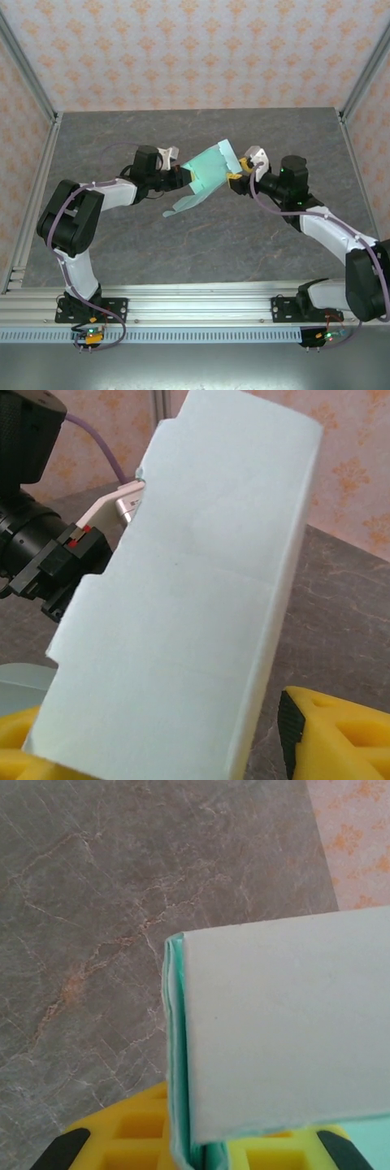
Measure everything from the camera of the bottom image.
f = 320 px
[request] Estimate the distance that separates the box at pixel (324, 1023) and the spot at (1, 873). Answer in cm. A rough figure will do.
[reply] 15
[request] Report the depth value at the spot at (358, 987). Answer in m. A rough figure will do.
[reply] 0.06
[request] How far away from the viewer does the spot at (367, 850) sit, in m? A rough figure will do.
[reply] 0.59
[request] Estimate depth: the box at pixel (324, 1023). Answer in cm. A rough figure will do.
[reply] 6
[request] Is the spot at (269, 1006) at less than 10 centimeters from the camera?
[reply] yep
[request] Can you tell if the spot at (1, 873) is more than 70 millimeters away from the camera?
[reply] yep
